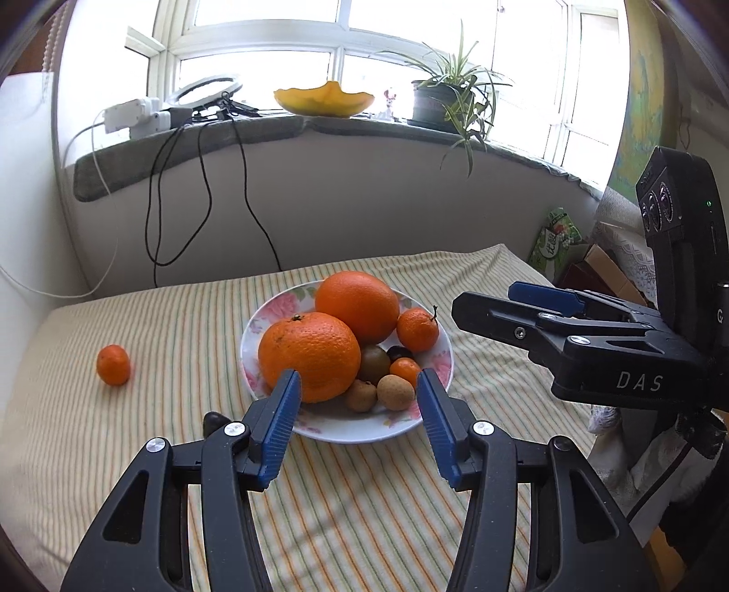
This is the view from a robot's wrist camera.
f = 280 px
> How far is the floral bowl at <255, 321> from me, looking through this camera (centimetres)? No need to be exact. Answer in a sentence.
The camera is separated from the floral bowl at <255, 321> by 23 cm.
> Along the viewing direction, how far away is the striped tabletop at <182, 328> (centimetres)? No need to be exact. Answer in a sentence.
Relative to the camera, the striped tabletop at <182, 328> sits at a depth of 25 cm.
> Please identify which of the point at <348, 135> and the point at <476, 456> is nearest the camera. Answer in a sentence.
Weighing the point at <348, 135> against the point at <476, 456> for camera distance, the nearer is the point at <476, 456>.
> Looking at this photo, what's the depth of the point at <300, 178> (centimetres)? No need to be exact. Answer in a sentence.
The point at <300, 178> appears at a camera distance of 42 cm.
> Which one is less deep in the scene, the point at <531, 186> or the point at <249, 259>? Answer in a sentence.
Of the point at <531, 186> and the point at <249, 259>, nearest the camera position is the point at <249, 259>.
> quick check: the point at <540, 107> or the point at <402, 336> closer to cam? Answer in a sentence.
Comparing how far the point at <540, 107> and the point at <402, 336> are from the camera, the nearer is the point at <402, 336>.
